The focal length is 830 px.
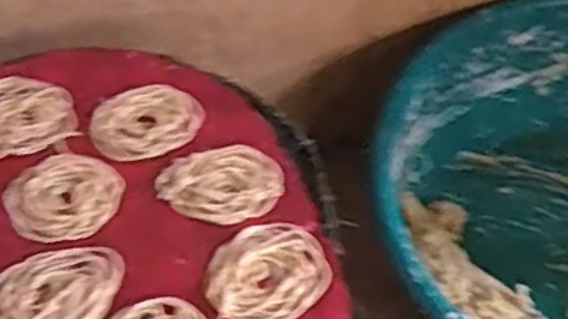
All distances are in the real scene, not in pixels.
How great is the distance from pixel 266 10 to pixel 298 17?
0.034 meters

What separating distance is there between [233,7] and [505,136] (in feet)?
1.169

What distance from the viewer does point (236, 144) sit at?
23.86 inches

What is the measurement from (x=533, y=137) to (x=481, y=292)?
0.253m

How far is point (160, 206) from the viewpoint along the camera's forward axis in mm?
585

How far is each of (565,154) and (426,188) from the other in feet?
0.603

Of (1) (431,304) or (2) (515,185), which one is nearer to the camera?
(1) (431,304)

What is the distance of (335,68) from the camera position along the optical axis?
2.755 ft

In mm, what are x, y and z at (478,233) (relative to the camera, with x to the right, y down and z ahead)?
(203, 78, 849)

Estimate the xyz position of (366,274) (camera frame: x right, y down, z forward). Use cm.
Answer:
(8.3, 11.6, 83.0)

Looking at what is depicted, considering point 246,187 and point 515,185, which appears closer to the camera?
point 246,187

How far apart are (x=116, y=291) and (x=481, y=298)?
34.3cm

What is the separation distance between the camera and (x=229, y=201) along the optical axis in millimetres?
580

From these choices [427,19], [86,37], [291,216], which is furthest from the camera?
[427,19]

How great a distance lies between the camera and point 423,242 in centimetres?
77.4

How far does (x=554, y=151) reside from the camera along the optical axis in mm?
911

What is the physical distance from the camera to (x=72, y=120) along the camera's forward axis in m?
0.637

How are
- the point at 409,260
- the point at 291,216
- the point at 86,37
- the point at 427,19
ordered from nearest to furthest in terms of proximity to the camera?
the point at 291,216 → the point at 409,260 → the point at 86,37 → the point at 427,19

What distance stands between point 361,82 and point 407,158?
0.099m

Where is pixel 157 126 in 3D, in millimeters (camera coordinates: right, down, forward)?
(-92, -24, 623)

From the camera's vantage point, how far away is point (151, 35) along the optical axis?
748 millimetres

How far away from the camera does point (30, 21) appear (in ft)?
2.342

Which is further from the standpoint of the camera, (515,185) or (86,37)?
(515,185)
